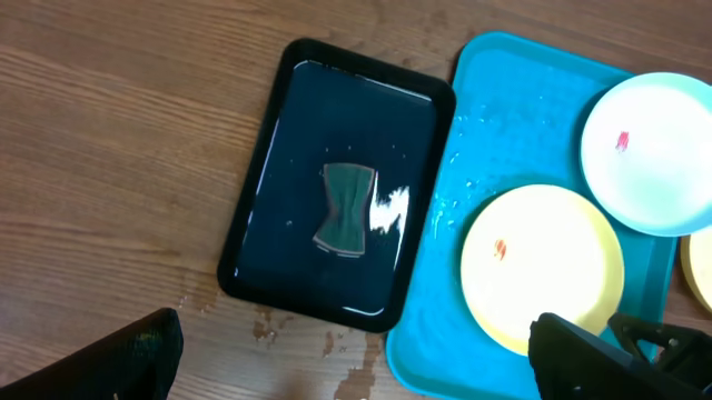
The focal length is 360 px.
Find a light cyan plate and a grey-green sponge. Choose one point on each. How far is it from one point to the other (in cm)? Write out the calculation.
Light cyan plate: pixel (651, 150), depth ≈ 42.8 cm
Grey-green sponge: pixel (345, 209), depth ≈ 39.2 cm
Offset in the image plane ≈ 37.1 cm
Depth offset = 42.8 - 39.2 = 3.6 cm
Distance = √(offset in the image plane² + depth offset²) = √(37.1² + 3.6²) = 37.3 cm
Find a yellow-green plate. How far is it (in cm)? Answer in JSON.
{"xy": [542, 265], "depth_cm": 40.9}
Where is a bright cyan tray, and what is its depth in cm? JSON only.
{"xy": [505, 132], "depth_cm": 41.8}
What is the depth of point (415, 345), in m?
0.394
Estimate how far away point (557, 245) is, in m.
0.412
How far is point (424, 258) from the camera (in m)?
0.400
